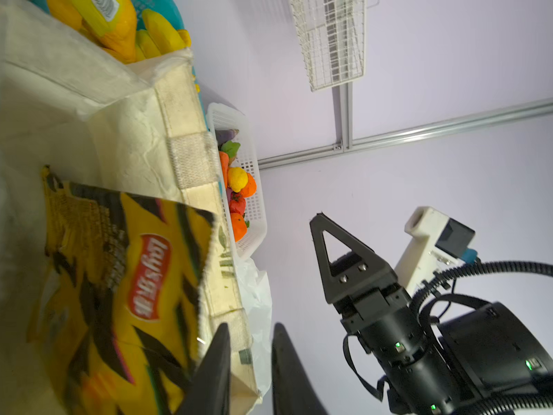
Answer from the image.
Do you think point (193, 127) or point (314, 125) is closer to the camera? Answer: point (193, 127)
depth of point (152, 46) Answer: 33.8 cm
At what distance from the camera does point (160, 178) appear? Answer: 17.4 cm
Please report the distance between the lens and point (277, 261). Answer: 80.4 cm
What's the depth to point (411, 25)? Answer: 48.2 cm
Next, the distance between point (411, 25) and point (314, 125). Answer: 31.9 cm
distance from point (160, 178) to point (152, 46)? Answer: 28.5 cm
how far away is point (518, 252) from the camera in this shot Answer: 64.3 cm
